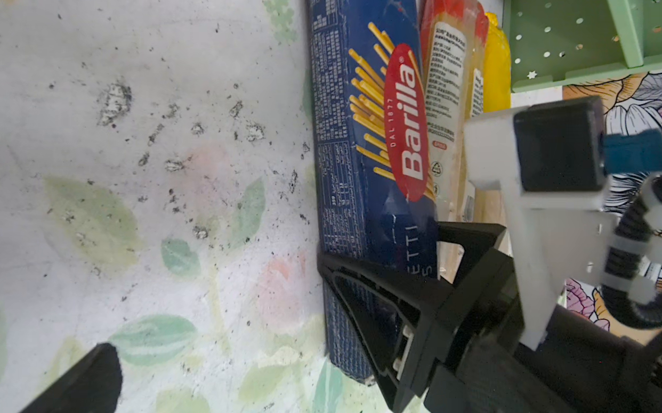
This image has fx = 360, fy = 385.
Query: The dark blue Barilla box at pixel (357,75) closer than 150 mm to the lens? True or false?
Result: False.
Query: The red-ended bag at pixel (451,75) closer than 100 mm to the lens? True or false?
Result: False.
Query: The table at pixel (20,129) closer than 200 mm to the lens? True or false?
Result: True.
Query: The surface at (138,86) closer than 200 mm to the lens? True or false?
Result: True.
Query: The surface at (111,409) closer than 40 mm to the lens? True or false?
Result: False.
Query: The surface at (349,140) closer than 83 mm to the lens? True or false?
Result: False.
